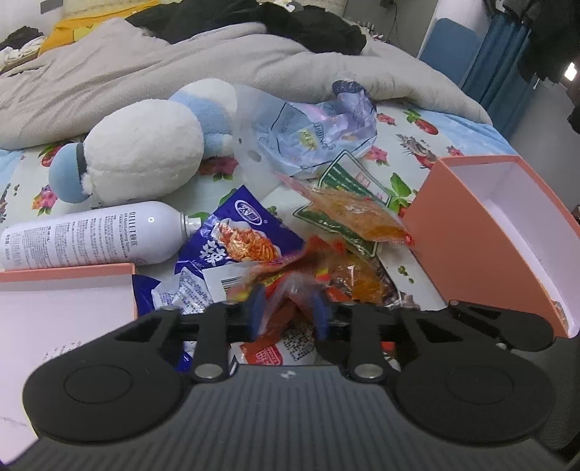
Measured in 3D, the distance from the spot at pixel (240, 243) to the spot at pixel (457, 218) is 0.223 m.
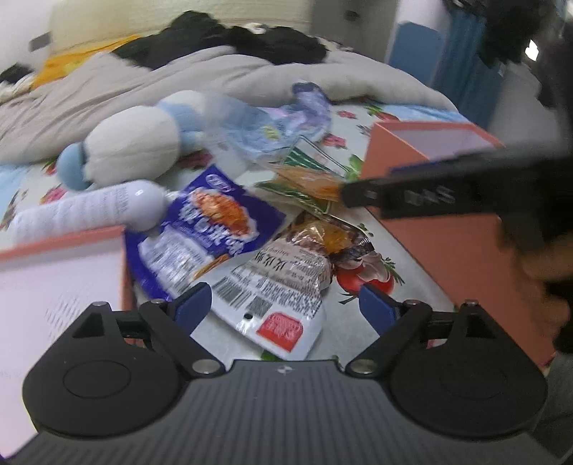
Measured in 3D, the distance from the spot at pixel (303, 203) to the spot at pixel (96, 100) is 0.476 m.
